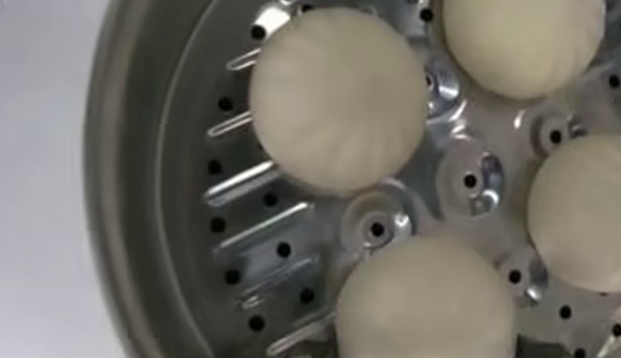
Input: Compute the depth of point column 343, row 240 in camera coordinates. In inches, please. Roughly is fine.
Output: 10 inches
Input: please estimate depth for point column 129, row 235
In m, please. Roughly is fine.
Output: 0.19 meters
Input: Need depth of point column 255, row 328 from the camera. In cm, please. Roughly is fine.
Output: 24 centimeters
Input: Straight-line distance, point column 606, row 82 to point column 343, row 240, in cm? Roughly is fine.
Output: 16 centimeters
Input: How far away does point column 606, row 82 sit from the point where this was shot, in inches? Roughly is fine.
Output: 10 inches
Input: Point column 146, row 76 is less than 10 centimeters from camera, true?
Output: nope
